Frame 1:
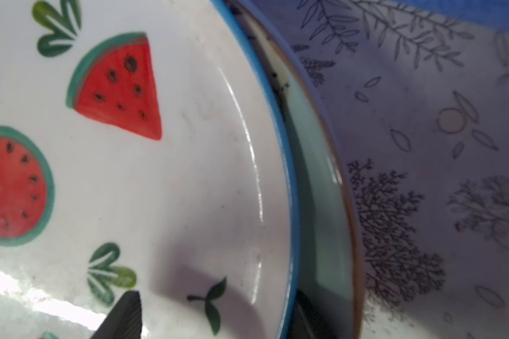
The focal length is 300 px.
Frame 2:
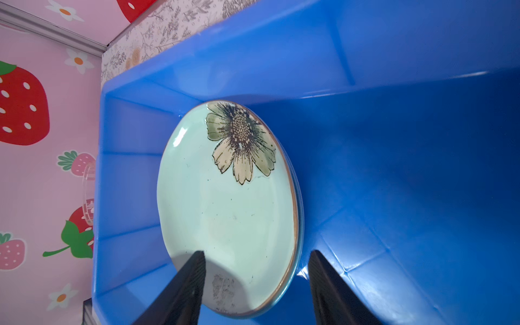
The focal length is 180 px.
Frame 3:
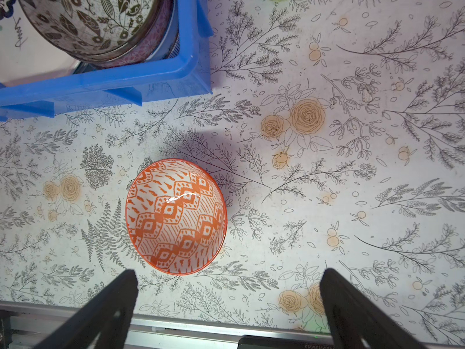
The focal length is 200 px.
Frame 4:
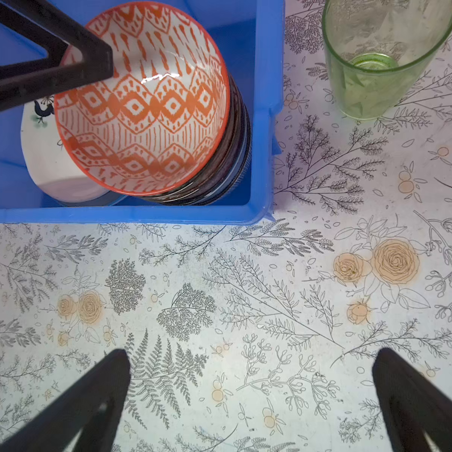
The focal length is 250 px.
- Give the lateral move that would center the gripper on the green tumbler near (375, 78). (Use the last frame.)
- 8.7 cm right
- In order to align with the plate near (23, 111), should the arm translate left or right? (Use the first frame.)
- left
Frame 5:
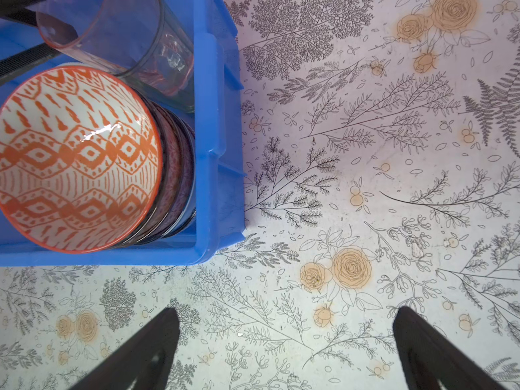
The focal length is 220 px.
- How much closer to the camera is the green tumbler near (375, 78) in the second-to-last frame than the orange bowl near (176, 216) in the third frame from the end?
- 8.4 cm
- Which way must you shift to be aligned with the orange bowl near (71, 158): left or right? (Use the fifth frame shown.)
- left
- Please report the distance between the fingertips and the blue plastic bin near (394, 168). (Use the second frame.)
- roughly 11.0 cm
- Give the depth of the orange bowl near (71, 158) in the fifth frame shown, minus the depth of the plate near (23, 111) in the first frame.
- 8.1 cm
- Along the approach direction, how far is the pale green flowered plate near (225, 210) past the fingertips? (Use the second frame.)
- roughly 8.5 cm
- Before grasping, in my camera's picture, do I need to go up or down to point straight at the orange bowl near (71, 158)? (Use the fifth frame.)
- up
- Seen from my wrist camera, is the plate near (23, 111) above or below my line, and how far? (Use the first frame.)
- 4.8 cm up
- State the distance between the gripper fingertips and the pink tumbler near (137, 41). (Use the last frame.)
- roughly 22.0 cm
